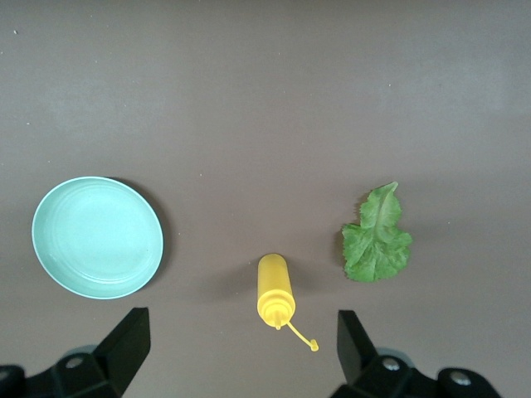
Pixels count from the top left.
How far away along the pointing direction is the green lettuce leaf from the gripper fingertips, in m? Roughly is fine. 0.34 m.
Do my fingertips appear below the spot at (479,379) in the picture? No.
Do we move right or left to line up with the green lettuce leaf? Right.
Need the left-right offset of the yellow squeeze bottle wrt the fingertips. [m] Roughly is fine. 0.02 m to the right.
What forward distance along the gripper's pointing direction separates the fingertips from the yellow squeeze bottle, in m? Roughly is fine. 0.22 m.
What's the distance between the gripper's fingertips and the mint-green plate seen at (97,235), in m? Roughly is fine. 0.43 m.
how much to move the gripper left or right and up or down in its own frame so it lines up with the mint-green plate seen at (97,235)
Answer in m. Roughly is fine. 0.26 m to the left / 0.04 m down.
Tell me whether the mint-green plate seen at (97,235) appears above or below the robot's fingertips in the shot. Above.
